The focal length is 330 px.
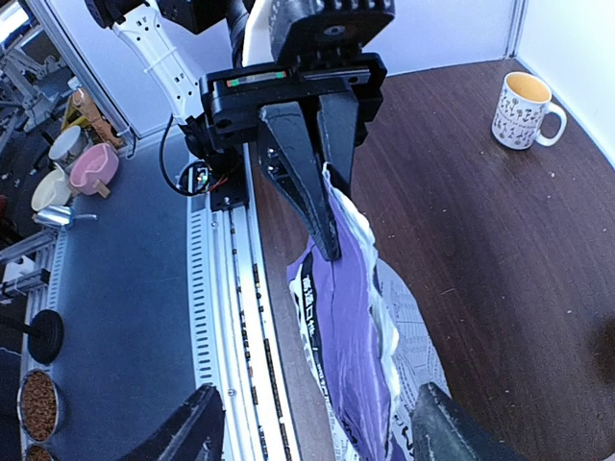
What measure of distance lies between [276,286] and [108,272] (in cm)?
33.9

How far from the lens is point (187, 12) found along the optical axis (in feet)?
0.616

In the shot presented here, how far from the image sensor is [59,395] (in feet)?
1.285

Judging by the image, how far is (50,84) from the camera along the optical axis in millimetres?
915

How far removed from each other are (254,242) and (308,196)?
372 millimetres

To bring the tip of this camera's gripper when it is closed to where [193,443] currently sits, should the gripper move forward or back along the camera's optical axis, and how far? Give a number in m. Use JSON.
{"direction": "back", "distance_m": 0.024}

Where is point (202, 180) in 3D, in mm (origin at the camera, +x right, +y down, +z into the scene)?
(-211, -93, 600)

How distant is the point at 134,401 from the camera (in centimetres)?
40.0

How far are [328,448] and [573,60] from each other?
865mm

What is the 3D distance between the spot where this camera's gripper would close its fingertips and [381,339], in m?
0.030

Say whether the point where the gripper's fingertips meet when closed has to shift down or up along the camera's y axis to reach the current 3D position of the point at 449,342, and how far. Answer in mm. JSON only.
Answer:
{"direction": "down", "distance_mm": 94}

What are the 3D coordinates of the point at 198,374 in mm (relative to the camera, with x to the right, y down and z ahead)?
(-161, 207, 413)

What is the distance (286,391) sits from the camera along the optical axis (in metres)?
0.387

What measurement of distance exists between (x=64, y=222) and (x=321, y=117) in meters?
0.711

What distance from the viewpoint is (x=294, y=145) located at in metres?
0.147

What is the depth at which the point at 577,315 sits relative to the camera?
1.154 ft

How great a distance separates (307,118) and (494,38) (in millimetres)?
819

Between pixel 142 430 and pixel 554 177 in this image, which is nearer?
pixel 142 430

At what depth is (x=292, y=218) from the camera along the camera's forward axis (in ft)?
1.705

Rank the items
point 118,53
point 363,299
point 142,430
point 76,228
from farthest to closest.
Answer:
point 76,228 > point 118,53 > point 142,430 > point 363,299

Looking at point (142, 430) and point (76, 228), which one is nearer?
point (142, 430)

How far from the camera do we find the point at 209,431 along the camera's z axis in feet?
0.261

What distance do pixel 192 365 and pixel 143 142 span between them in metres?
0.547

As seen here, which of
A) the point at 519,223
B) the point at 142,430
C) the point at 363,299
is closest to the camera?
the point at 363,299

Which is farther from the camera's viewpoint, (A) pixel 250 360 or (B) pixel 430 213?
(B) pixel 430 213

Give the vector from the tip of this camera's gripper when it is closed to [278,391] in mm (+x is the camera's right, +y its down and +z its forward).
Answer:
(-46, 159, 297)

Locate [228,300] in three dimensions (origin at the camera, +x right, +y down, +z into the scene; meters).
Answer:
(-0.124, 0.106, 0.465)
